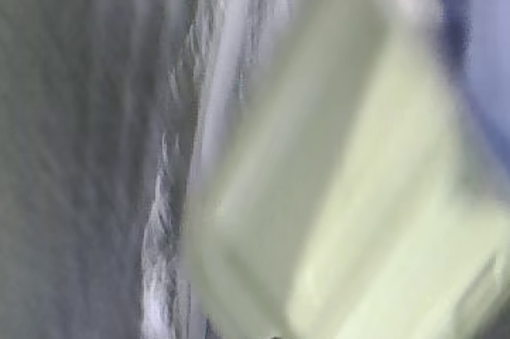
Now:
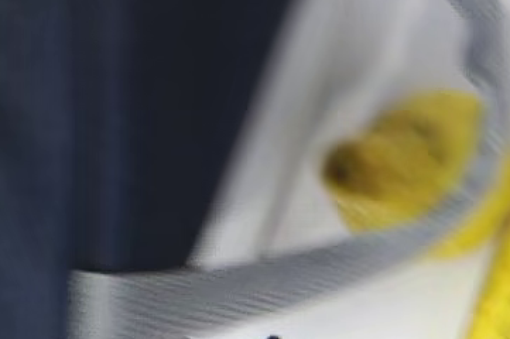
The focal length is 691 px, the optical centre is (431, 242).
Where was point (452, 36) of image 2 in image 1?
out of view
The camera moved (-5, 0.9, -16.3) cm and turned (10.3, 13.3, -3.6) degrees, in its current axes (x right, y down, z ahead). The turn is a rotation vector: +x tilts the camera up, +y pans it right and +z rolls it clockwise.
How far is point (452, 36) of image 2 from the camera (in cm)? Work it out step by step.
Match in image 1: out of view, so can't triangulate
Estimated depth ≈ 40.5 cm
